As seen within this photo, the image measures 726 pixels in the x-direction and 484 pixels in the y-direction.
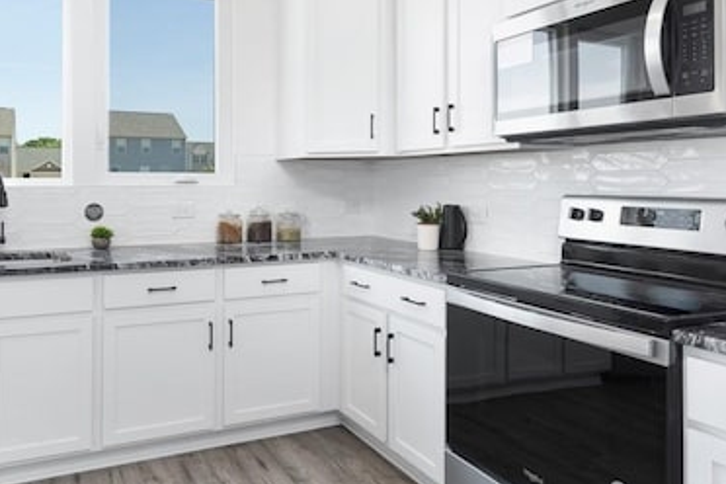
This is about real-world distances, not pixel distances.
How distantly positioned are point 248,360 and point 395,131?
1.34m

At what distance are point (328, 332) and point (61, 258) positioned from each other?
132cm

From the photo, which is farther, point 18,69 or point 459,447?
point 18,69

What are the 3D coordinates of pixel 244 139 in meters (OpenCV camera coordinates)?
(-0.68, -0.59, 3.45)

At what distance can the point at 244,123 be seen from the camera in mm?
3447

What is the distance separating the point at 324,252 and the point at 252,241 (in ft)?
1.82

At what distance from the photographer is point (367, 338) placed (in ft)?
9.40

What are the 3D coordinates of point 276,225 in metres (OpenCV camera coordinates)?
(-0.51, -0.10, 3.52)

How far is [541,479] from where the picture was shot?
6.34 feet

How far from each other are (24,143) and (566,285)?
2.55 meters

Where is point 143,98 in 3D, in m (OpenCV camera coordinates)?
(-1.20, -0.79, 3.21)

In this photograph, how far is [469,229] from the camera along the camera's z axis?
3172 mm

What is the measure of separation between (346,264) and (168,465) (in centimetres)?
121

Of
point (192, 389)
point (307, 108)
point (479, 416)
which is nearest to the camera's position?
point (479, 416)

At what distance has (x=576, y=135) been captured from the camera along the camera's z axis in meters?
2.22

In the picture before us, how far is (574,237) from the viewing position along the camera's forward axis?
2.53 metres

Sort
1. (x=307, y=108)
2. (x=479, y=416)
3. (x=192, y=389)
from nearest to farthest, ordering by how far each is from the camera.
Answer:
(x=479, y=416) < (x=192, y=389) < (x=307, y=108)

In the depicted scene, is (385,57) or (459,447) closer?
(459,447)

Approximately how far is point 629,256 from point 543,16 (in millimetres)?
878

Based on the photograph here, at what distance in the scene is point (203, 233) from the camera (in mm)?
3332

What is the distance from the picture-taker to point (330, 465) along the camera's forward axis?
2.78m

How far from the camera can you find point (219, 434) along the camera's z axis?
9.48 feet

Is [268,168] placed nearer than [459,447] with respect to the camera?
No
